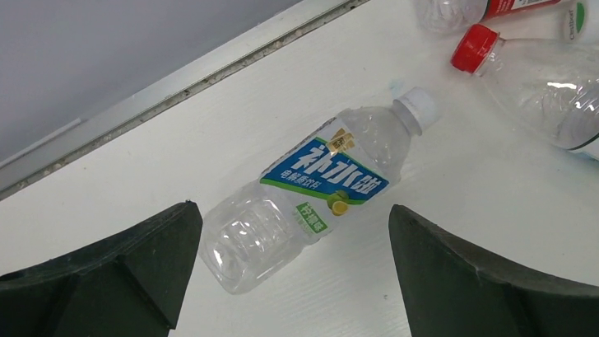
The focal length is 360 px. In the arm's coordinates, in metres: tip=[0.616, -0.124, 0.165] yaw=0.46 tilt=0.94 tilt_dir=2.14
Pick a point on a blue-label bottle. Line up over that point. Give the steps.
Blue-label bottle: pixel (304, 195)
Spot straight below the gripper: (320, 201)
Error right in the image ≈ -0.010 m
Error up in the image ≈ 0.004 m
Image right, in the arm's axes = (cos(yaw), sin(yaw)) = (cos(0.46), sin(0.46)) = (0.896, 0.444)
Image up, in the arm's axes = (-sin(yaw), cos(yaw)) = (-0.444, 0.896)
Move = error right × image right + error up × image up = -0.010 × (0.896, 0.444) + 0.004 × (-0.444, 0.896) = (-0.011, -0.001) m
Goal = tip + move = (0.616, -0.124) + (-0.011, -0.001) = (0.605, -0.125) m
Length of the move = √((-0.011)² + (-0.001)²) = 0.011 m
Lined up before moving (within 0.02 m)? 0.011 < 0.02, so yes
